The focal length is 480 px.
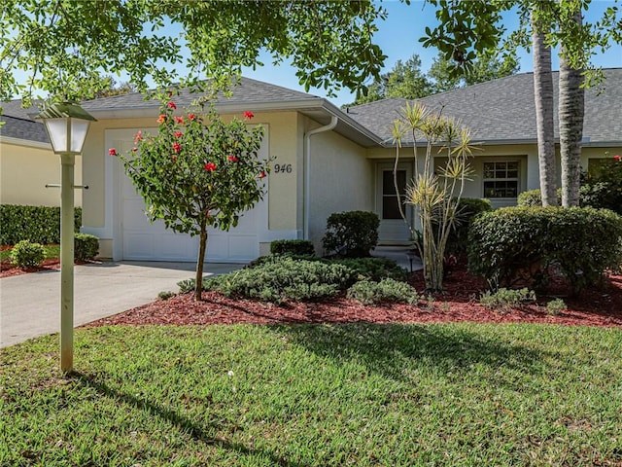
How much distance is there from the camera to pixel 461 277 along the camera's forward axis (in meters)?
8.31

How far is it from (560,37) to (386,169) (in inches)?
434

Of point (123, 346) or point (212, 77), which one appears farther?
point (212, 77)

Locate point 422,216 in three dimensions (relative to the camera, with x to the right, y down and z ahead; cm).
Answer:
(164, -25, 712)

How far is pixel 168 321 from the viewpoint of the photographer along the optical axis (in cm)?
542

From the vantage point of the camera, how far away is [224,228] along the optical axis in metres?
5.98

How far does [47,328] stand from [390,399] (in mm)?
3810

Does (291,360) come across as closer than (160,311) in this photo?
Yes

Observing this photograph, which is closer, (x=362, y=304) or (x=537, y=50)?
(x=362, y=304)

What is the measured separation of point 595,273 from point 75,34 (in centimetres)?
669

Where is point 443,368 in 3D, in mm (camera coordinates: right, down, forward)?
(1075, 1091, 3928)

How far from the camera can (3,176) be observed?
46.3 ft

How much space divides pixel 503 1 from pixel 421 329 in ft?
10.7

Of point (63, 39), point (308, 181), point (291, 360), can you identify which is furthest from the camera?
point (308, 181)

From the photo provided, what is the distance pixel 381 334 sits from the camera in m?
4.86

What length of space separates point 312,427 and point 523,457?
122cm

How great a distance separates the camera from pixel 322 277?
690 cm

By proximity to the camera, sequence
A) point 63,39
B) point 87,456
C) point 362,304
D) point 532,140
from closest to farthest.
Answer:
point 87,456 < point 63,39 < point 362,304 < point 532,140

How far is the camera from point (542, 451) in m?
2.78

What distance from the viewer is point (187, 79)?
6004 mm

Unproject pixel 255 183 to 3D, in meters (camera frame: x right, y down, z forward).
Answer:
(-0.69, -0.62, 5.96)

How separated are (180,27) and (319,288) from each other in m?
3.77

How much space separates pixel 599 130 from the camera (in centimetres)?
1290
